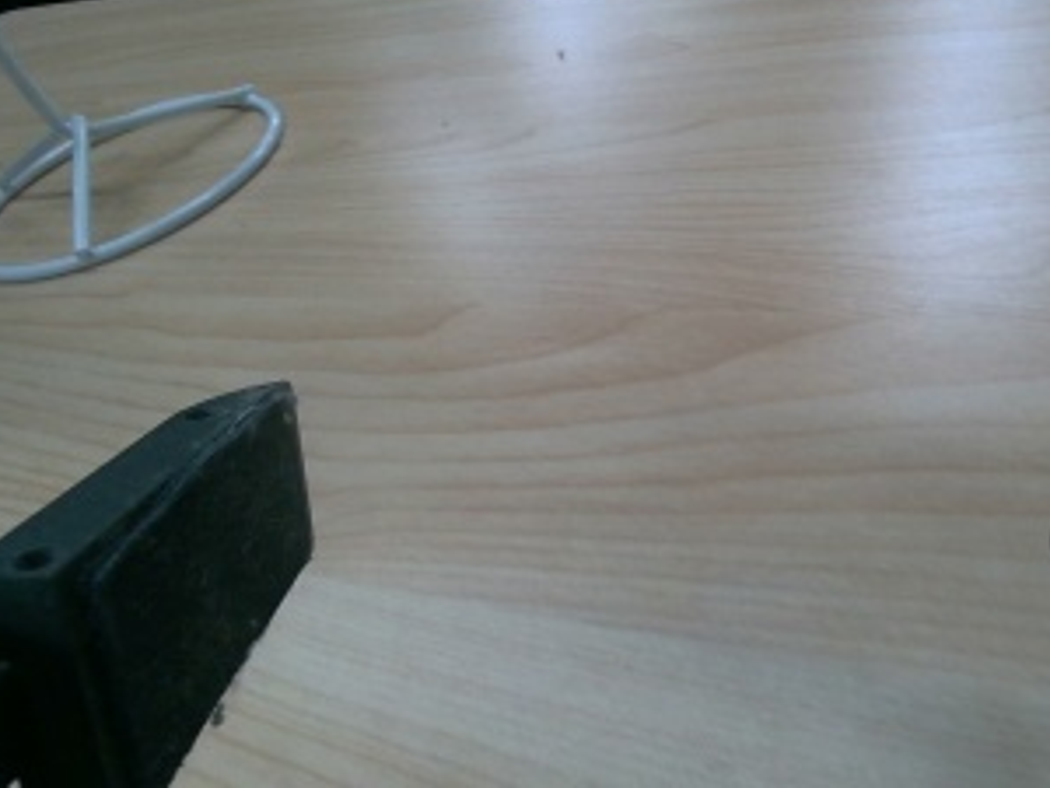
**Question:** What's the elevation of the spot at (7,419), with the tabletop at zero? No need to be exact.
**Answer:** 0 cm

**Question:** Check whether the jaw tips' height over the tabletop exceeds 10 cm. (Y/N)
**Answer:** N

